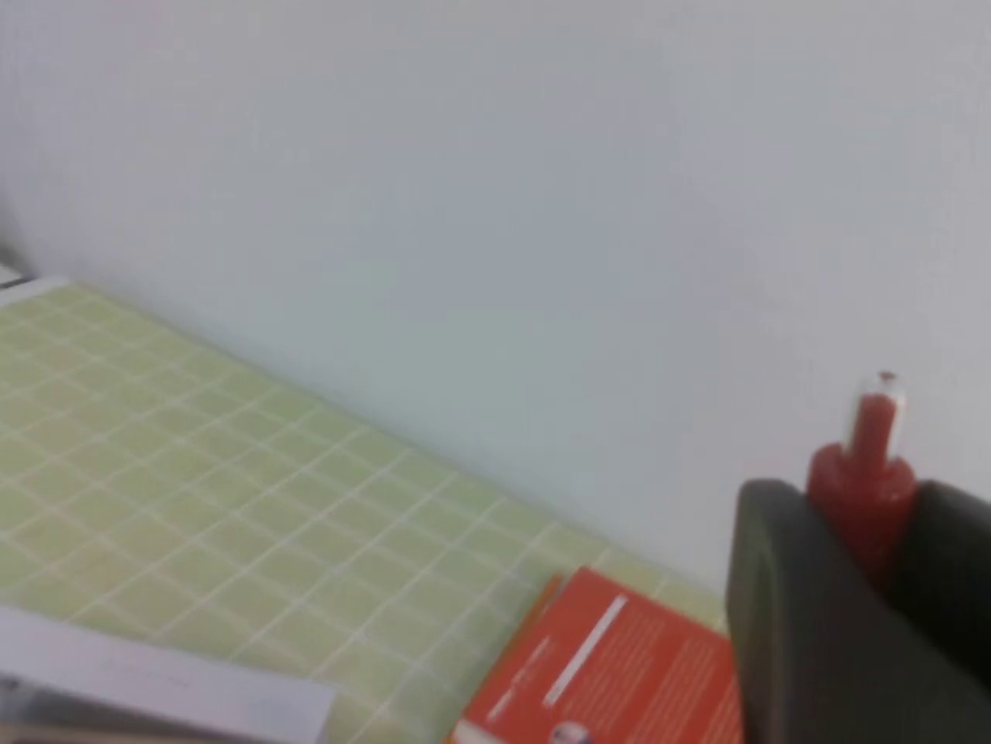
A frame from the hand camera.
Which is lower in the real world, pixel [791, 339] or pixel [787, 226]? Pixel [791, 339] is lower.
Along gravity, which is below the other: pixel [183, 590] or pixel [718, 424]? It's pixel [183, 590].
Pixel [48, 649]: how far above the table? Its height is 2.6 cm.
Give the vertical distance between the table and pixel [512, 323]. Its height is 15.9 cm.
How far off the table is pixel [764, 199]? Its height is 30.3 cm.
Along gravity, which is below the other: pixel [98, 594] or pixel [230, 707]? It's pixel [98, 594].
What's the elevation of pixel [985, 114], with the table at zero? It's 37.8 cm up.
